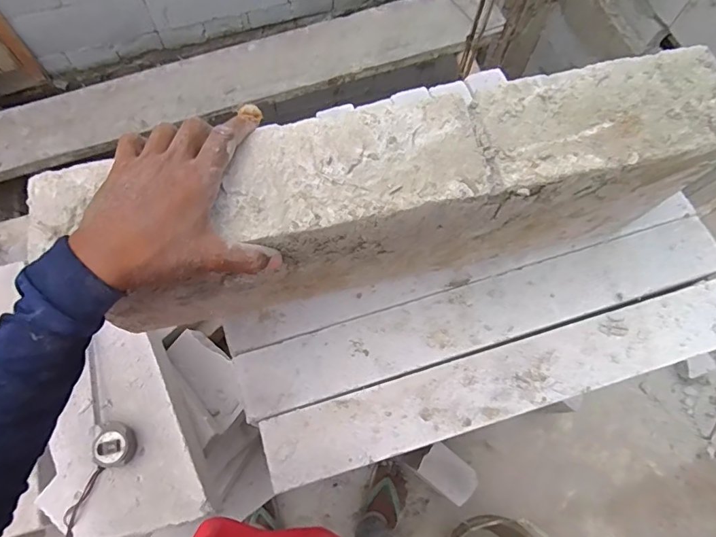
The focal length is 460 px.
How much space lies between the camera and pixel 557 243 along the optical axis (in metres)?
0.57

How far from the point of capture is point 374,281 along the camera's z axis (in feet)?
1.78

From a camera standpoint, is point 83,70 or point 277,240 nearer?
point 277,240

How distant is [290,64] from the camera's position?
1.74m

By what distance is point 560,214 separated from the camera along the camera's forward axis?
1.555 feet

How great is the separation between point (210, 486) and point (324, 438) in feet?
2.10

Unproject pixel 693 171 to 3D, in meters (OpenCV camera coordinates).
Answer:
(0.308, -0.089, 0.447)

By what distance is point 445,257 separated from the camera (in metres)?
0.53

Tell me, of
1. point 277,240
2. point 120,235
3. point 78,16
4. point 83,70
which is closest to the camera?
point 120,235

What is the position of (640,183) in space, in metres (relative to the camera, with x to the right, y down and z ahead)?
(0.260, -0.079, 0.445)

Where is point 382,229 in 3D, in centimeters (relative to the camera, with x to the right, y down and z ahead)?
(2.0, -3.3, 39.3)

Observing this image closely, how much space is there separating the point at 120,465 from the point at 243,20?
1.84 metres

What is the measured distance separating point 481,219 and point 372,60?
1.54 m

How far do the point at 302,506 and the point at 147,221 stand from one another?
3.971ft

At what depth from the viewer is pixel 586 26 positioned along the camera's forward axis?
2.26m

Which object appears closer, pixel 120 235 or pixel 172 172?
pixel 120 235

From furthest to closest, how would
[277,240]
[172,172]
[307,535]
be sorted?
[307,535] > [277,240] > [172,172]

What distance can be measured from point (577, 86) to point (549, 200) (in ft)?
0.33

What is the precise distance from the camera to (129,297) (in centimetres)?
39.8

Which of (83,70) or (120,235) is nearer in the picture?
(120,235)

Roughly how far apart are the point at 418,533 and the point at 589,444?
1.910 ft

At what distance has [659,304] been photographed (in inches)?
22.05

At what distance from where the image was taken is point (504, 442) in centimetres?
139.4
